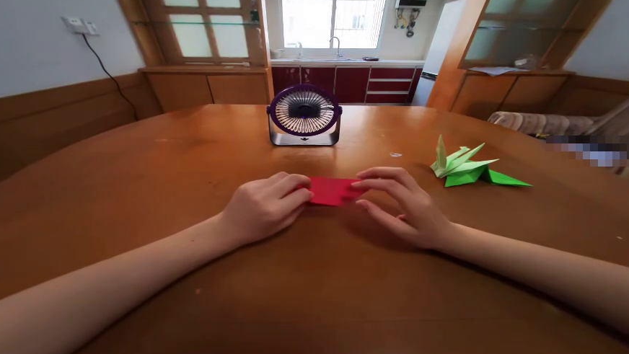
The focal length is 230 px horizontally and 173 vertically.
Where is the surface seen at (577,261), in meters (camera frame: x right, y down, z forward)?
(0.241, 0.101, 0.229)

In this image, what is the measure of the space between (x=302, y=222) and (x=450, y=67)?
2125 mm

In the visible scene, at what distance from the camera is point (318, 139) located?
1.779 ft

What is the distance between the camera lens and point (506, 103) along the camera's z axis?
5.847 feet

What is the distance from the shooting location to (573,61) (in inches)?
63.51

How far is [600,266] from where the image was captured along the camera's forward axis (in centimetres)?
22.6

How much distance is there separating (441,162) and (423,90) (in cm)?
264.6

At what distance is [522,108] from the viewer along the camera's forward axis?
1.863 metres

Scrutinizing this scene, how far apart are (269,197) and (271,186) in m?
0.016

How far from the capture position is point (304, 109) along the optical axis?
48.5 cm

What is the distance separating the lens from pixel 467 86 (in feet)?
5.340

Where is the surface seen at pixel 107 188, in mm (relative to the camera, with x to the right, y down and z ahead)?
(-332, 24, 374)

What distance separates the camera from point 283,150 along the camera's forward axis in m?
0.512

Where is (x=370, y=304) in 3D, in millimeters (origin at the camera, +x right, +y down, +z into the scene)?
(53, 159, 244)

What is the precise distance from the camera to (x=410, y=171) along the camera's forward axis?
0.445m
